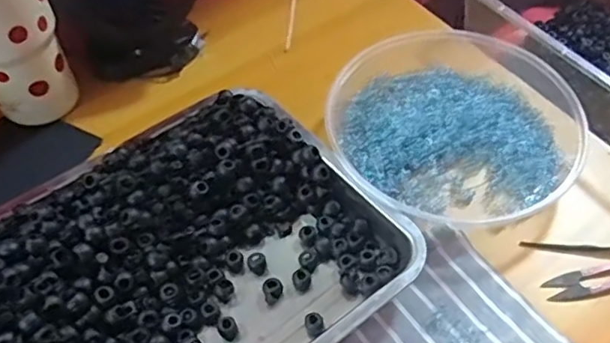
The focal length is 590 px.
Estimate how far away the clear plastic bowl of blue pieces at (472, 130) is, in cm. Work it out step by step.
Opposite edges: (325, 127), (588, 127)
Physical span ≈ 24.0 cm
Span in pixels = 588 - 325 = 263 px
Distance = focal length * physical span / span in pixels = 590 * 24.0 / 263 = 53.8 cm
